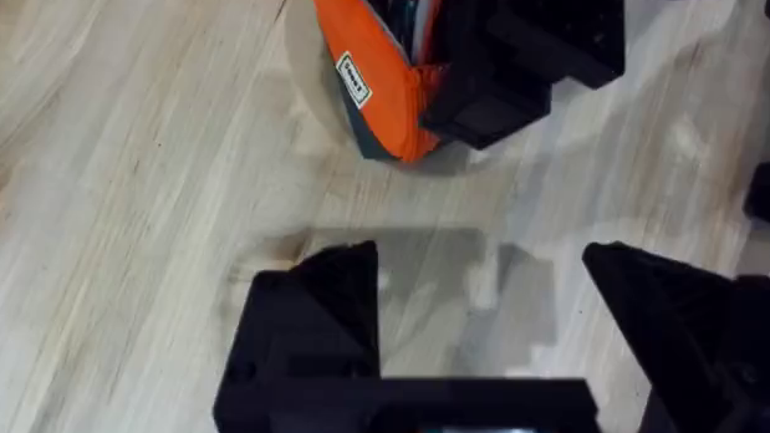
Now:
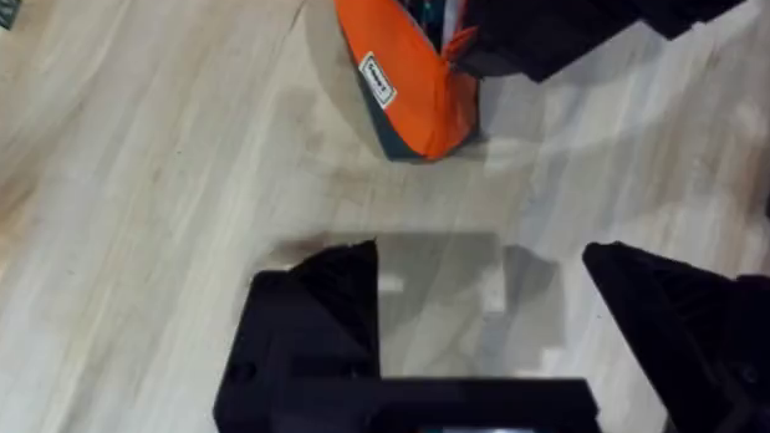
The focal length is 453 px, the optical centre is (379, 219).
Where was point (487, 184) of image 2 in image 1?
[471, 180]
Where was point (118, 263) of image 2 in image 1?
[95, 257]
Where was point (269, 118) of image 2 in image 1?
[252, 111]
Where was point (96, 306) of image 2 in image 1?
[71, 302]
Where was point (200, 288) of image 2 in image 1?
[180, 283]
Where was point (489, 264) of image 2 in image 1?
[474, 260]
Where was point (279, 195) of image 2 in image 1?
[262, 189]
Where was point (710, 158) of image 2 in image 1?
[691, 156]
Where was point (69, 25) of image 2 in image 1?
[45, 12]
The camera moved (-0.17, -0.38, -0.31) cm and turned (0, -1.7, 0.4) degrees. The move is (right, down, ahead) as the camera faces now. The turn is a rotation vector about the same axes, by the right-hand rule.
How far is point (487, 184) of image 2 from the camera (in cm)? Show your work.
In image 1: (471, 180)
Lens distortion: small
Without the rotation = (471, 180) rotated by (0, 1.7, -0.4) degrees = (485, 179)
Shift in y = 179 − 184 = -5 px, too small to triangulate
Estimated depth ≈ 36.3 cm
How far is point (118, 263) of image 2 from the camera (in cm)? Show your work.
In image 1: (95, 257)
Lens distortion: small
Without the rotation = (95, 257) rotated by (0, 1.7, -0.4) degrees = (114, 258)
Shift in y = 258 − 263 = -5 px, too small to triangulate
Estimated depth ≈ 35.9 cm
